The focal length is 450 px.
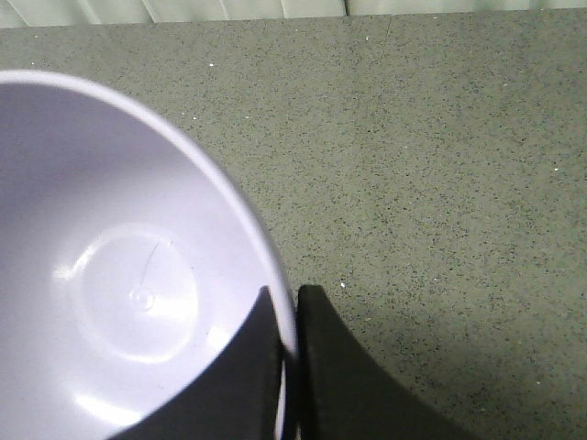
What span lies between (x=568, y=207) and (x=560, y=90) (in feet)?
0.508

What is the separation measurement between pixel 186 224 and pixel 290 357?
7.2 cm

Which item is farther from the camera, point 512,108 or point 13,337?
point 512,108

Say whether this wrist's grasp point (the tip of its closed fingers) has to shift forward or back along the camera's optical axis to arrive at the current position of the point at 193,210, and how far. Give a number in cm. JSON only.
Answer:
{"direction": "forward", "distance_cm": 2.8}

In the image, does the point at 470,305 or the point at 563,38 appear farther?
the point at 563,38

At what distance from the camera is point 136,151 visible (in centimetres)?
14.1

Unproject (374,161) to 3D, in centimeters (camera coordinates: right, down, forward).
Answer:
(9.0, -5.0, 50.4)

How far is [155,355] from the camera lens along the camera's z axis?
0.164 metres

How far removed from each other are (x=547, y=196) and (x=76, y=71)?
68.4 centimetres

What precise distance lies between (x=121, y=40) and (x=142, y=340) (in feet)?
2.320

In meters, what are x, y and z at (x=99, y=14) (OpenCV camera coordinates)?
(-0.330, -0.330, 0.785)

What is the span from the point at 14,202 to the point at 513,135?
468 mm

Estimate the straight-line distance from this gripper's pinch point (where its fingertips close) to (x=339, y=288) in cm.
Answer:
31.3

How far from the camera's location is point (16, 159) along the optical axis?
0.141m

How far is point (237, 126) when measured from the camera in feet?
1.917

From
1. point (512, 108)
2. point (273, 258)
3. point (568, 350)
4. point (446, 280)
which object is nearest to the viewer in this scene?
point (273, 258)

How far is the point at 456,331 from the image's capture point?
15.09 inches

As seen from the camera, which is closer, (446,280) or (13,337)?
(13,337)

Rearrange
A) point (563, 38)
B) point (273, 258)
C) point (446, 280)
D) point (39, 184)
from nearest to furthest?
point (273, 258), point (39, 184), point (446, 280), point (563, 38)

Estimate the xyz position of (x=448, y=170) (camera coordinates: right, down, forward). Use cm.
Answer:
(16.1, -3.8, 47.5)

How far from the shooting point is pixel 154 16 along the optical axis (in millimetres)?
748

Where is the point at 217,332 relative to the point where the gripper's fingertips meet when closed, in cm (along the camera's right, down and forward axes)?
(-2.6, 1.2, 3.5)

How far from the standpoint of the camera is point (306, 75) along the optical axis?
23.93 inches

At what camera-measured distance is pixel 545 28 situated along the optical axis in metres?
0.560

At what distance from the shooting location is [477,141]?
489mm

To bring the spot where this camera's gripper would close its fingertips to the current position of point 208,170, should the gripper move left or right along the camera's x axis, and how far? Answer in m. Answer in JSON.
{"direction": "left", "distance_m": 0.020}

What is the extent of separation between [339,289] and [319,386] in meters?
0.357
